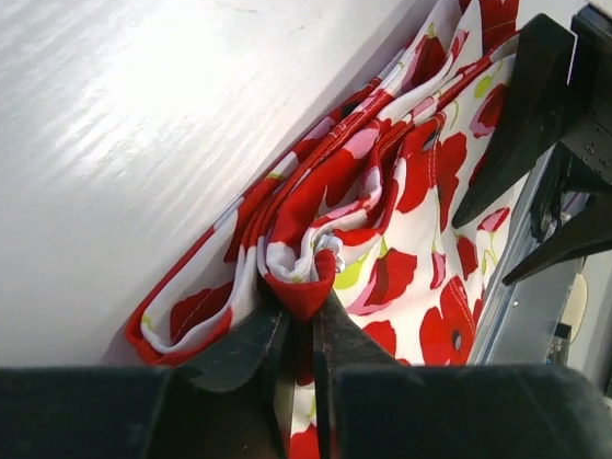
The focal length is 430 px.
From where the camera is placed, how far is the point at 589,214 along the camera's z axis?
0.189m

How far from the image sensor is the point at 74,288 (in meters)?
0.092

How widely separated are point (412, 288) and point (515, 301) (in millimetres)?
328

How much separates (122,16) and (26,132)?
0.098 ft

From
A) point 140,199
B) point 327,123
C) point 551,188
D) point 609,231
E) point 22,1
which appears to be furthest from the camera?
point 551,188

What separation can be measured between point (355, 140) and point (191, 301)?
0.260 ft

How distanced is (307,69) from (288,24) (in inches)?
0.57

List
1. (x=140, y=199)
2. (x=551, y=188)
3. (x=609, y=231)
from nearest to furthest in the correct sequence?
(x=140, y=199)
(x=609, y=231)
(x=551, y=188)

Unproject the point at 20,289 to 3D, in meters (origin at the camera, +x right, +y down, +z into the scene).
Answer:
(-0.055, 0.012, 0.084)

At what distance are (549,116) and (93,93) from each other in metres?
0.199

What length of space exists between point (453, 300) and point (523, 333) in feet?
1.327

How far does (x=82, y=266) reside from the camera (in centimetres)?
9.2

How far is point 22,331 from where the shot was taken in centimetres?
8.6

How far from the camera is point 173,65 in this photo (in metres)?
0.099

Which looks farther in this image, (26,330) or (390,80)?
(390,80)

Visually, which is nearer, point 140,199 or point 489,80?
point 140,199

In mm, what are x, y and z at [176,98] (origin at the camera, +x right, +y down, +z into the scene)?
(-30, -30, 101)

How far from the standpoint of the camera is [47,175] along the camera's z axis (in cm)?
8.4

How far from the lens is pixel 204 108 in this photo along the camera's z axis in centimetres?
10.8

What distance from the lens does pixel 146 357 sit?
10.8 cm

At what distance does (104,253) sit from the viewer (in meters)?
0.095

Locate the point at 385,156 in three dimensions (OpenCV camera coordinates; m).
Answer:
(0.031, -0.029, 0.168)

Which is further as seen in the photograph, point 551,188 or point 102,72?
point 551,188
